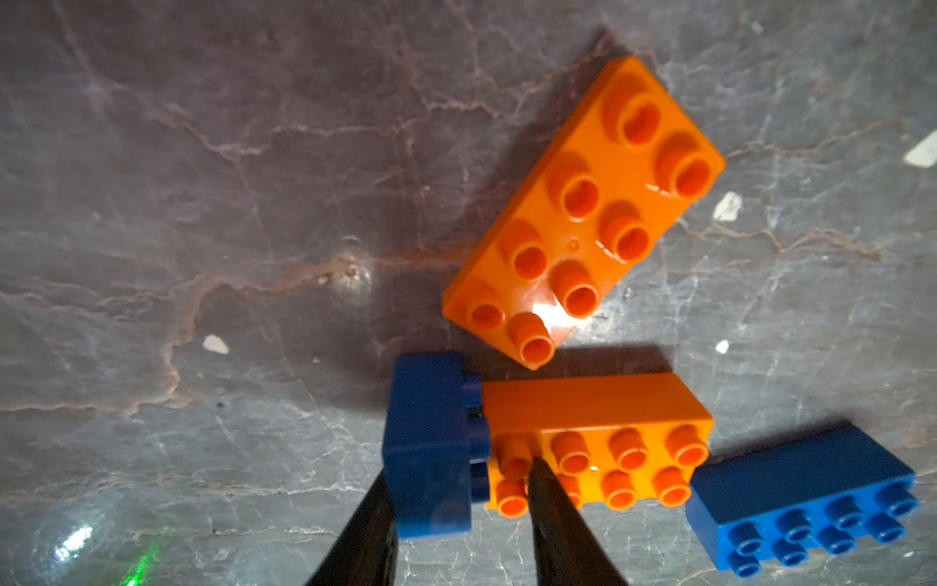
[request] Viewing the camera frame through a mirror by mistake, on which side of the gripper would the longer blue brick at 818,491 seem to be, left or right?
[reply] left
[request] Viewed in portrait after an anticlockwise quarter-turn, does the longer blue brick at 818,491 lie toward the top or bottom?
[reply] top
[request] A time-of-flight sensor at the camera times light round trips. Which gives the shorter round trip: the longer blue brick at 818,491 or the orange brick at 629,163?
[reply] the orange brick
[request] Dragging both straight at the camera, does the orange brick at 629,163 reach it after the longer blue brick at 818,491?
[reply] no
[request] Cutting the print down the middle and keeping only the right piece, would you still have most of the orange brick at 629,163?
[reply] yes
